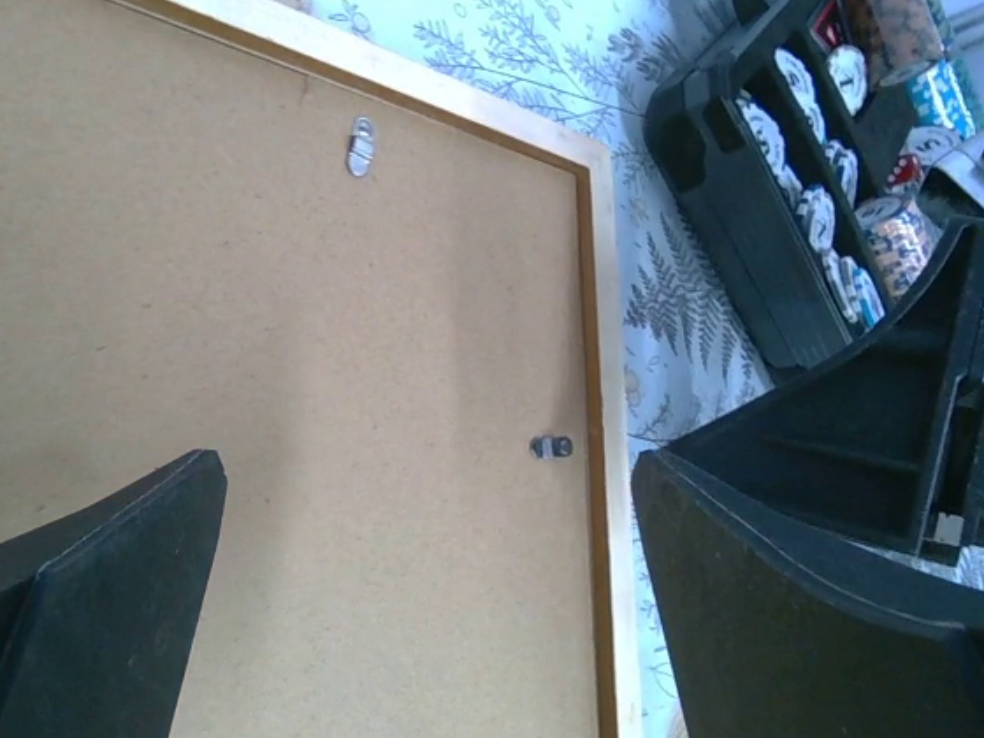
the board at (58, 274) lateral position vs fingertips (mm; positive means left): 99
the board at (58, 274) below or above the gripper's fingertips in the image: above
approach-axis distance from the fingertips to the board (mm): 64
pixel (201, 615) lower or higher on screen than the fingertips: lower
